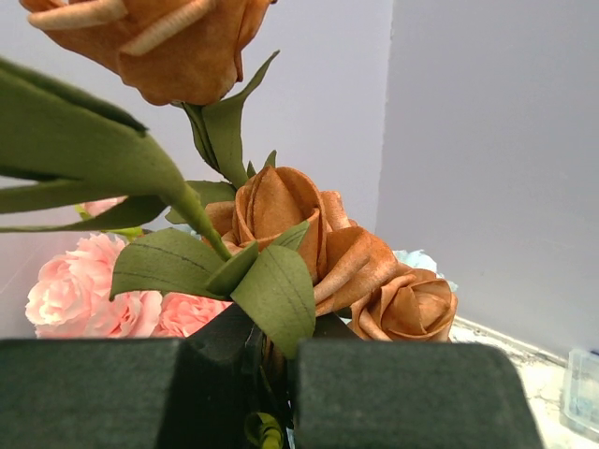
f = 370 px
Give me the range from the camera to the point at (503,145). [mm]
Roughly 532 mm.
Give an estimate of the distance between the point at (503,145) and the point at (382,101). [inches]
That's roughly 7.5 in.
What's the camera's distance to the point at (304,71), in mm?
The depth is 388 mm.
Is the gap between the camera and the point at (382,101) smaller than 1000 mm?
yes
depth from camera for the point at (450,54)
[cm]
The point at (450,54) sits about 50.3 cm away.
